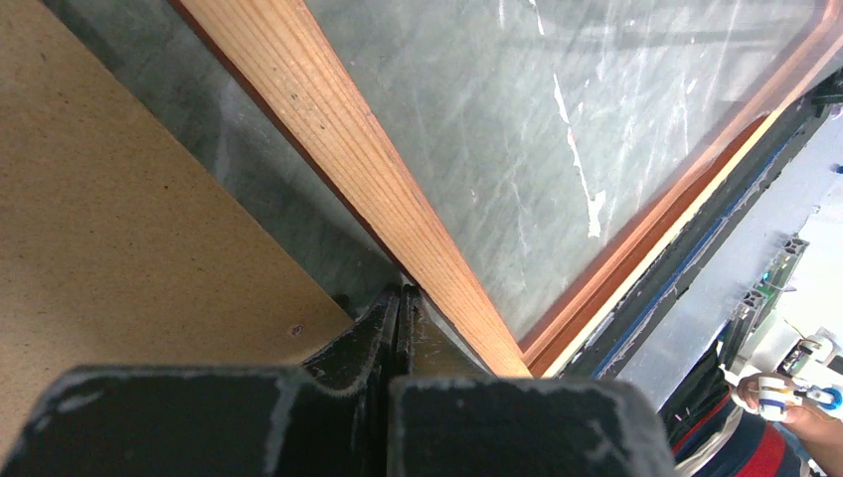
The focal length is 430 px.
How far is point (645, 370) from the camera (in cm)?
47.5
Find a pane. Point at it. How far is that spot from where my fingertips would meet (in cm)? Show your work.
Where the fingertips would meet: pixel (402, 291), depth ≈ 14.9 cm
Pane: pixel (135, 34), depth ≈ 7.5 cm
Ahead = object depth - fingertip depth = 7.5 - 14.9 = -7.4 cm
Right of the fingertips ≈ -4.4 cm
Down from the fingertips ≈ -5.4 cm
Straight-line distance = sqrt(ahead^2 + right^2 + down^2) = sqrt((-7.4)^2 + (-4.4)^2 + (-5.4)^2) = 10.2 cm
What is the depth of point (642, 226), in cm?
26.5
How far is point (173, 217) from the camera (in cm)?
9.3
